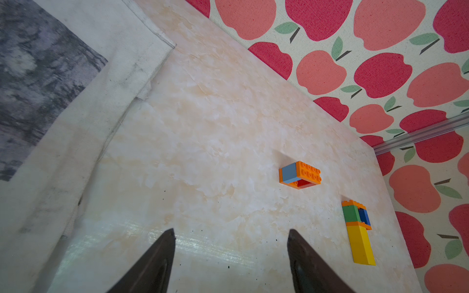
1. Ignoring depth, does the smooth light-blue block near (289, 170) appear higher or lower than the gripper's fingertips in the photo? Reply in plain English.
The smooth light-blue block near (289, 170) is higher in the photo.
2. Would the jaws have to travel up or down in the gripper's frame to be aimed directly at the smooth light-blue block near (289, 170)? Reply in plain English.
It's down.
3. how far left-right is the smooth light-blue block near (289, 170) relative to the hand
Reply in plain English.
5.0 inches to the right.
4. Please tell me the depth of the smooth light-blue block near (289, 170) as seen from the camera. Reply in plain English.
Its depth is about 14.2 inches.
